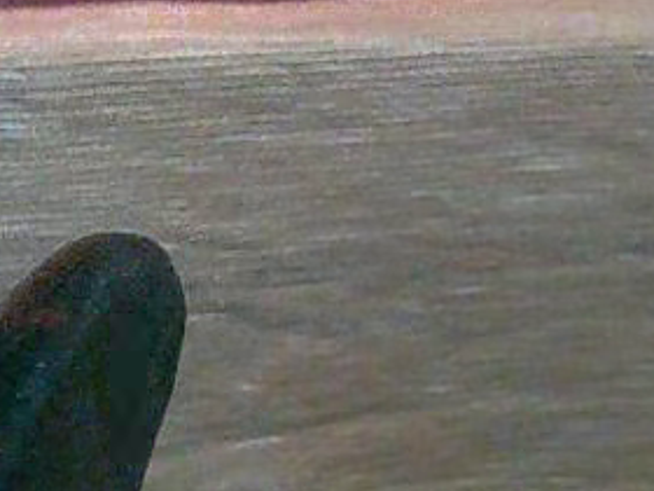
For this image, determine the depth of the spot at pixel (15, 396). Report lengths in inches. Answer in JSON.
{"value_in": 2.8}
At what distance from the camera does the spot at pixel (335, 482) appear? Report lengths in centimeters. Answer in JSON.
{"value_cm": 20.6}
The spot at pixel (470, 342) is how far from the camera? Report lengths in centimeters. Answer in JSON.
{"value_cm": 18.9}
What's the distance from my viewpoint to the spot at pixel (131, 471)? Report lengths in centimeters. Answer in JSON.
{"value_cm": 9.0}
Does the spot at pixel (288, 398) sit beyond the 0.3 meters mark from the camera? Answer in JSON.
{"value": false}
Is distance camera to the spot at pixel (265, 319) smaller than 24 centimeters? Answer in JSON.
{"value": true}
